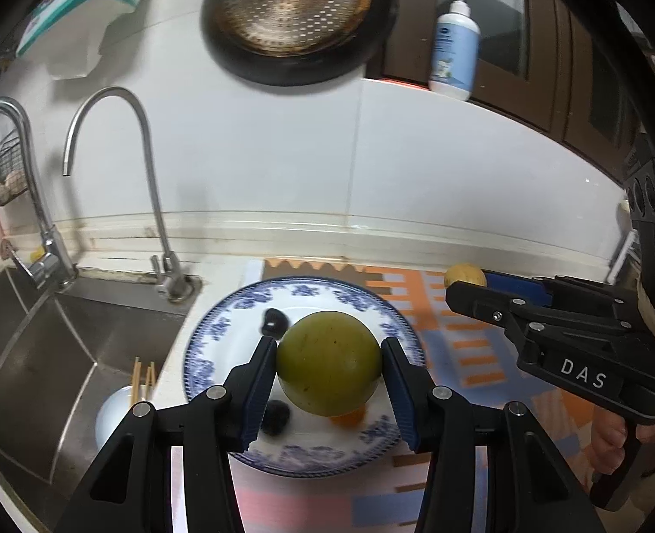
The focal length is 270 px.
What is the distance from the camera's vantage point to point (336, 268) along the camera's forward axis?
346 millimetres

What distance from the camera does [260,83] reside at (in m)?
0.254

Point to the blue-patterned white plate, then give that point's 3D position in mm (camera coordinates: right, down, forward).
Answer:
[314,293], at (-15, 30, 297)

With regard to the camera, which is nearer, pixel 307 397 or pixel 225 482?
pixel 225 482

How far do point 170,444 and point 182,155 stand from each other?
35.0cm

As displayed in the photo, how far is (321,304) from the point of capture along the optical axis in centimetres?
28.8

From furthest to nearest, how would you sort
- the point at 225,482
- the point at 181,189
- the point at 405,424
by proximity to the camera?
the point at 181,189 → the point at 405,424 → the point at 225,482

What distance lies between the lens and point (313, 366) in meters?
0.100

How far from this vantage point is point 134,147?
0.282m

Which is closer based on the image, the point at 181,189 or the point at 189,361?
the point at 189,361

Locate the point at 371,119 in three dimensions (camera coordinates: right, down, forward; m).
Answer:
(0.053, -0.179, 0.282)

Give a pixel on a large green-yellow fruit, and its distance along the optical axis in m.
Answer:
(329,362), 0.099 m

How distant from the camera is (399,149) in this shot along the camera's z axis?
0.303 meters

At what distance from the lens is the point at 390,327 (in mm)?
259

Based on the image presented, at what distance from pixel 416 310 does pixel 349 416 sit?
161 mm

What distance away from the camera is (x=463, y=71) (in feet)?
0.789

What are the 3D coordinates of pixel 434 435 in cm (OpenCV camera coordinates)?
(3.1, 4.9, 6.1)

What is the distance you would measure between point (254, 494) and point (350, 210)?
0.336m

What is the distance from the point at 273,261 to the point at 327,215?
0.096 m
